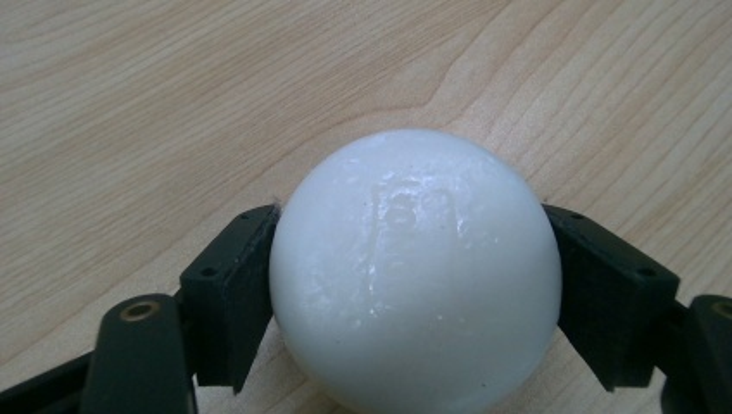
**depth of the white ball @ column 415, row 276
Reply in plain English.**
The white ball @ column 415, row 276 lies at roughly 0.068 m from the camera.

**The point at column 532, row 18 and the point at column 698, row 244: which of them is farther from the lens? Reply in plain English.**
When the point at column 532, row 18 and the point at column 698, row 244 are compared by camera distance, the farther is the point at column 532, row 18.

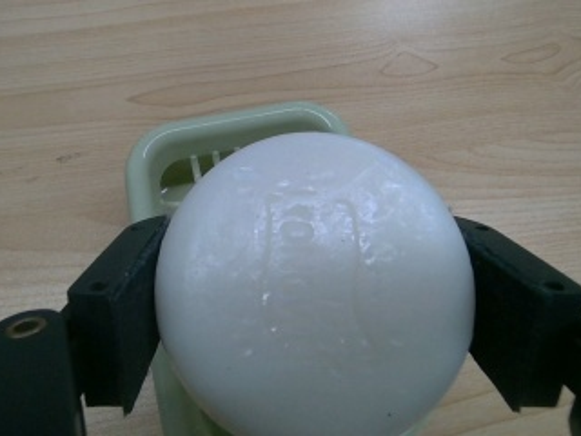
**depth of the white soap bar @ column 315, row 287
Reply in plain English.**
The white soap bar @ column 315, row 287 lies at roughly 0.070 m from the camera.

**The point at column 402, row 224 and the pale green soap dish @ column 157, row 164: which of them is farther from the lens? Reply in plain English.**
When the point at column 402, row 224 and the pale green soap dish @ column 157, row 164 are compared by camera distance, the farther is the pale green soap dish @ column 157, row 164.

